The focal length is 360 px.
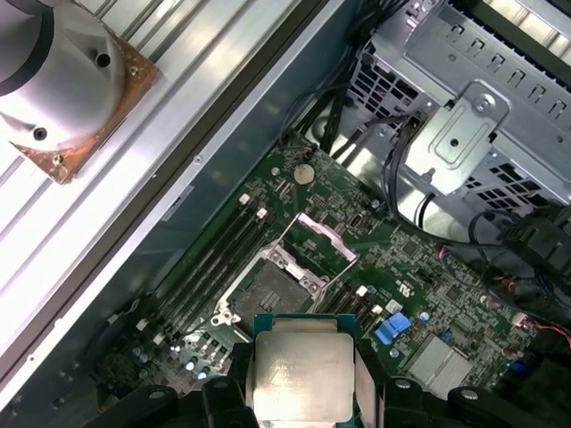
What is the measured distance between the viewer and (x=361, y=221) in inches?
13.28

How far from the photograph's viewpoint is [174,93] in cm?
37.1

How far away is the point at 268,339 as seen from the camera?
15.1cm

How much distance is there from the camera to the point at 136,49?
37.5 cm

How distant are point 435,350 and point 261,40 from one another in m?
0.353

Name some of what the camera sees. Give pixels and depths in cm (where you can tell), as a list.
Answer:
- grey metal drive cage (482, 134): 26.0 cm
- cpu cover (327, 237)

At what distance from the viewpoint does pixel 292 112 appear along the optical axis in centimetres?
32.1

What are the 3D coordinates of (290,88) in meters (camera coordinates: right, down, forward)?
(0.005, -0.093, 0.254)

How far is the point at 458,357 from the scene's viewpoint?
1.049 ft

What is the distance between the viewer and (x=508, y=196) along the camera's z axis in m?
0.307

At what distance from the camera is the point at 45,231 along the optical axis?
36.3 cm

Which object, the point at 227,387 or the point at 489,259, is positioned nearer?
the point at 227,387

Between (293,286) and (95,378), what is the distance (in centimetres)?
20.4

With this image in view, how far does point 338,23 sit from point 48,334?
0.270m

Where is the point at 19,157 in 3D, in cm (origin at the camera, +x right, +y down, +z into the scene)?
(-27.9, -6.4, 37.0)

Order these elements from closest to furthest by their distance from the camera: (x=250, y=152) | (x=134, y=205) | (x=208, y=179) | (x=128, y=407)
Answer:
(x=128, y=407), (x=134, y=205), (x=208, y=179), (x=250, y=152)

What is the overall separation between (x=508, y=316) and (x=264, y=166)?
0.888ft

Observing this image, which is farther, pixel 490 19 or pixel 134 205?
pixel 490 19
